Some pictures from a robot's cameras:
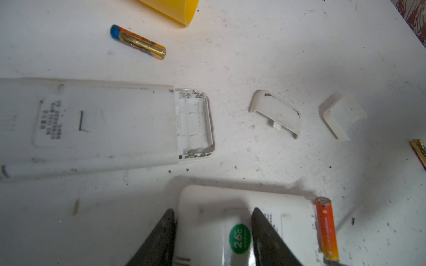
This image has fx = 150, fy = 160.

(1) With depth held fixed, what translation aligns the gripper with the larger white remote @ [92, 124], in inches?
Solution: left by 2.8 inches; up by 2.0 inches
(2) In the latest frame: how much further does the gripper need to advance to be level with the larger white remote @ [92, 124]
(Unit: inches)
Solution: 0.8 inches
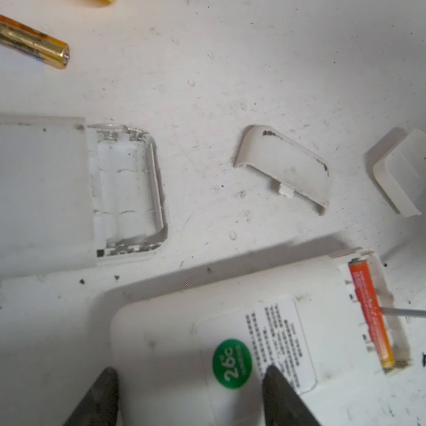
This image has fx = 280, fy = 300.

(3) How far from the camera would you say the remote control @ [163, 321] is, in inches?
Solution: 3.8 inches
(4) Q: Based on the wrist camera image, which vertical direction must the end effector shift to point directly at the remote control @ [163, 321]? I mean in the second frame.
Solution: up
